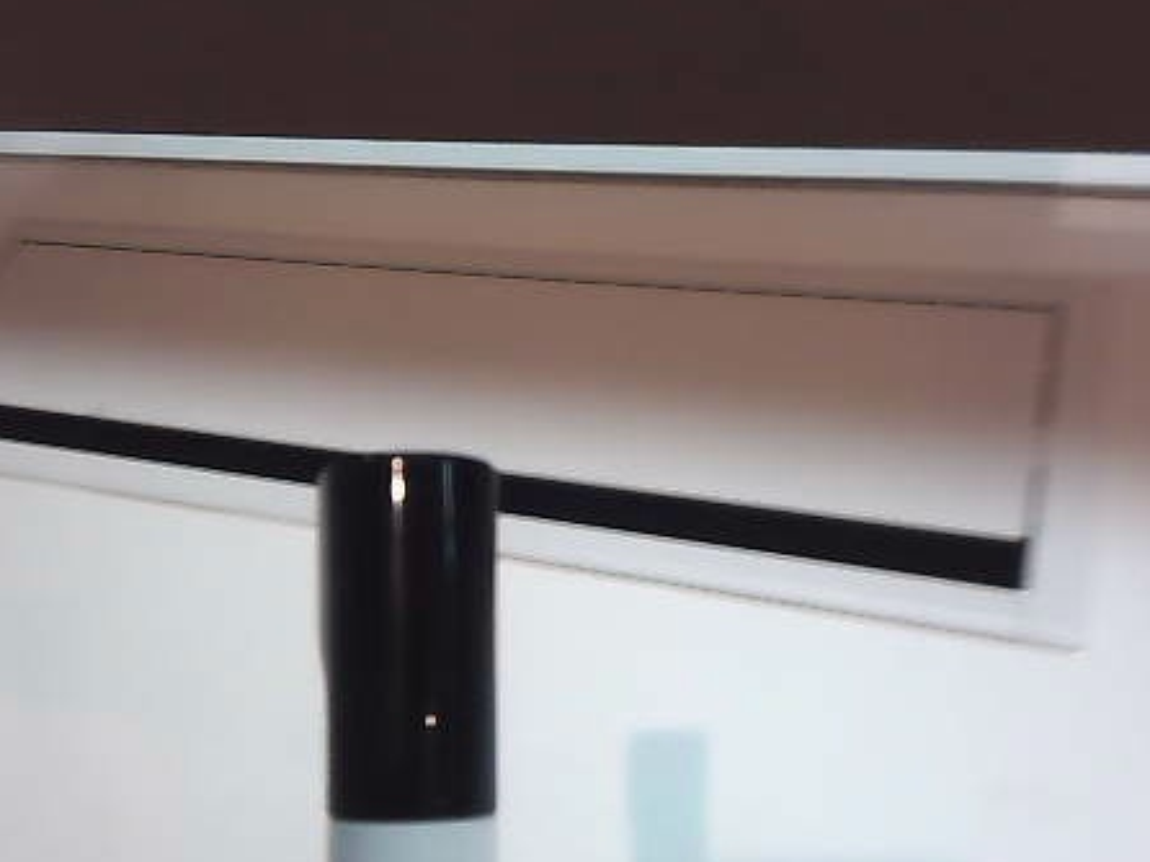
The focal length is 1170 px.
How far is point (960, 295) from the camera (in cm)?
33.1
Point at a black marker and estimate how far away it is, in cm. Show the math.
Pixel: (406, 705)
Edge pixels: (331, 810), (496, 810)
Apparent span = 496 - 331 = 165 px
Physical span ≈ 1.4 cm
Distance = focal length · physical span / apparent span = 1170 · 1.4 / 165 = 9.9 cm
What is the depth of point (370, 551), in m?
0.101
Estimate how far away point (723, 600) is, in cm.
29.2
